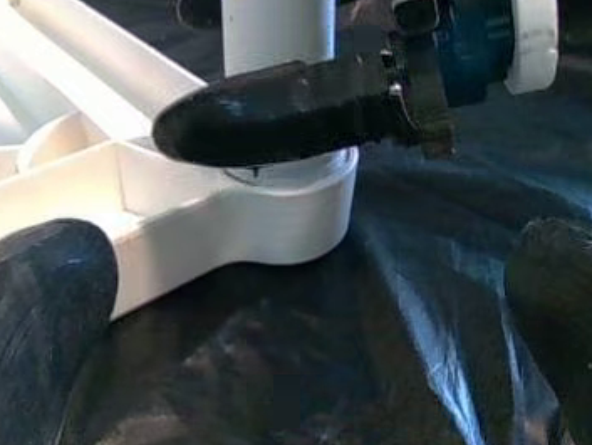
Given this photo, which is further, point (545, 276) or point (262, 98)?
point (262, 98)

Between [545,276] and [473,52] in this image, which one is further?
[473,52]

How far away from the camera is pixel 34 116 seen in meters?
0.284

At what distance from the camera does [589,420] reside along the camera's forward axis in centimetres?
8.3

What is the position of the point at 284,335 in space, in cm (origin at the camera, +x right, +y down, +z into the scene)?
(-0.4, 3.3, 20.8)

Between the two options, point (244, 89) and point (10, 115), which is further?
point (10, 115)

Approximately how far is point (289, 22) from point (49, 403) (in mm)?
157

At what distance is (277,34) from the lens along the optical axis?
0.210m

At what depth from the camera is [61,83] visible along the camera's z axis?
0.949ft

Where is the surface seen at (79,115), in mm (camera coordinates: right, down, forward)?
(-86, -43, 266)

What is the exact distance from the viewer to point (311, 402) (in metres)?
0.190

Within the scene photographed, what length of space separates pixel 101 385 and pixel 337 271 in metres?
0.083

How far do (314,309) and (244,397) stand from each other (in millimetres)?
38

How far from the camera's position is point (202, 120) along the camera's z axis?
0.636 feet

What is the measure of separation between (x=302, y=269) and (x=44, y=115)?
0.442 feet

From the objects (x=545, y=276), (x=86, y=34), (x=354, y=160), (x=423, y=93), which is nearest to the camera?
(x=545, y=276)

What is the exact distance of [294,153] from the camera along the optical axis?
19.6 cm

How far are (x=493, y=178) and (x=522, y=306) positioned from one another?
7.03 inches

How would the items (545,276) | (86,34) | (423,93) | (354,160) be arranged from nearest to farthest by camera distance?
(545,276), (423,93), (354,160), (86,34)

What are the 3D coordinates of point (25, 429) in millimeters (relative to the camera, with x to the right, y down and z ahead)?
(-28, 21, 70)

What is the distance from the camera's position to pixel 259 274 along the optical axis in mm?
229

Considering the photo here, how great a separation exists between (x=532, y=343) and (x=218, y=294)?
135mm

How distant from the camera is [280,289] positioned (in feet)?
0.732
